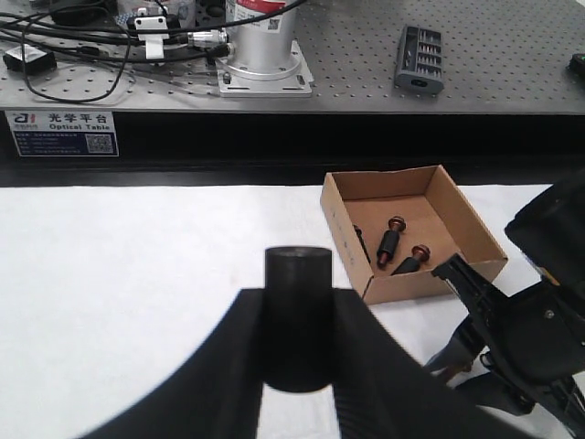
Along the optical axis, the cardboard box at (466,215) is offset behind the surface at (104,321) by 9.7 cm.
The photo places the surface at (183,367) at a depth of 8.0 cm.
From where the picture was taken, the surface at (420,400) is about 6.9 cm away.
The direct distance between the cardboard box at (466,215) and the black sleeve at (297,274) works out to 43.9 cm.
